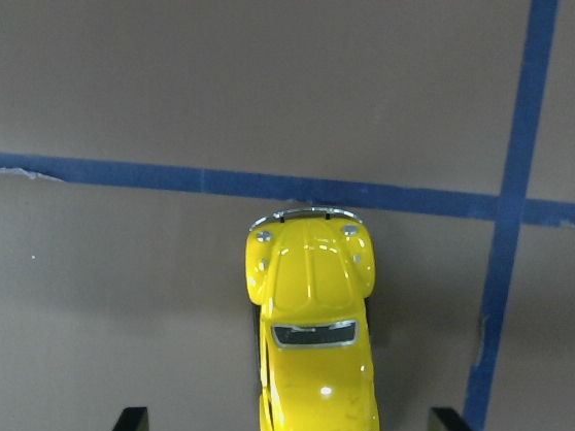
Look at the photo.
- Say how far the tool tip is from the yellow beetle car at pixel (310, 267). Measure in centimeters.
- 5.2cm
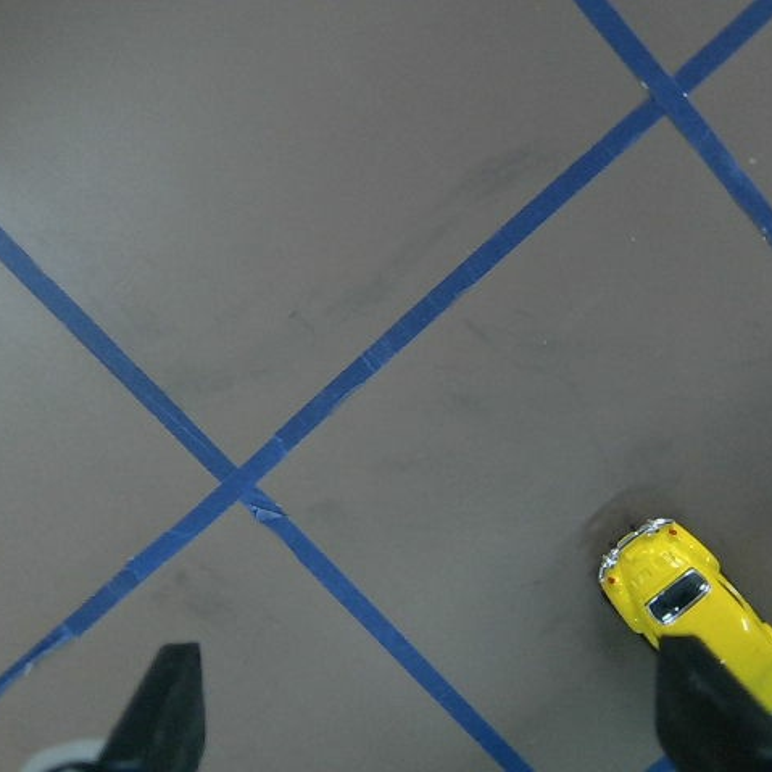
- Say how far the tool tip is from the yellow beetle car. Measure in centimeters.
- 18.5cm
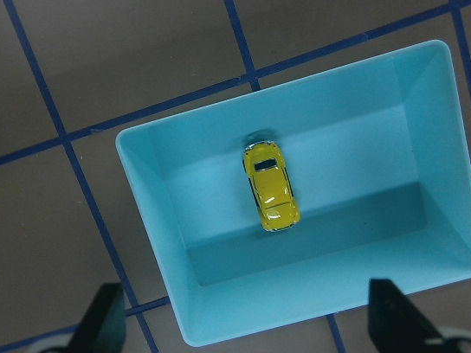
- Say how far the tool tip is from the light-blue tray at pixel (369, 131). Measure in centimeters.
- 36.6cm
